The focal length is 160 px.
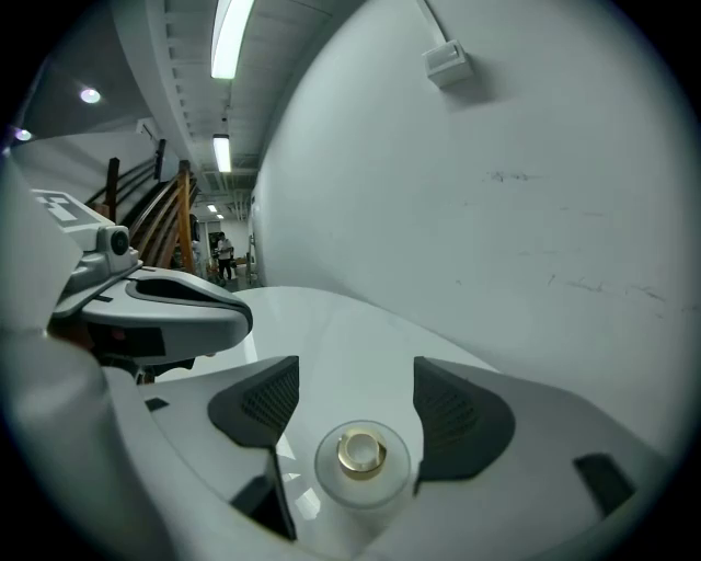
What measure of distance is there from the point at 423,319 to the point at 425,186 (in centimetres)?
29.6

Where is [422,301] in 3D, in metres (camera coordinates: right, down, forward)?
(0.162, 0.056, 0.366)

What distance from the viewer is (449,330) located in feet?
1.033

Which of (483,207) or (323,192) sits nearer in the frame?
(483,207)

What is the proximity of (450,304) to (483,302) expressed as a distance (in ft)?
0.219

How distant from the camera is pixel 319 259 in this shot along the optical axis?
80.9 centimetres

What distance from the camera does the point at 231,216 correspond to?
14.887 feet

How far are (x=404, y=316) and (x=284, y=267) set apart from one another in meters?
1.326

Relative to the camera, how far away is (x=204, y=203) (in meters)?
3.485

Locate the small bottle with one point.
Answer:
(360, 455)

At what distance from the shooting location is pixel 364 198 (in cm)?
47.0

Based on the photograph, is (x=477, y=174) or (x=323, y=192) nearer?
(x=477, y=174)

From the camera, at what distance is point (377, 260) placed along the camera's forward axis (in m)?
0.471

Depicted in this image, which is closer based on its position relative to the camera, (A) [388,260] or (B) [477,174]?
(B) [477,174]

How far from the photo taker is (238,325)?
91 mm

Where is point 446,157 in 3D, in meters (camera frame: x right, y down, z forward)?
(0.180, -0.232, 0.253)

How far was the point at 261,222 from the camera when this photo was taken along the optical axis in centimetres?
242.7

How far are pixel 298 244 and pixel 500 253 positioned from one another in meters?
1.041
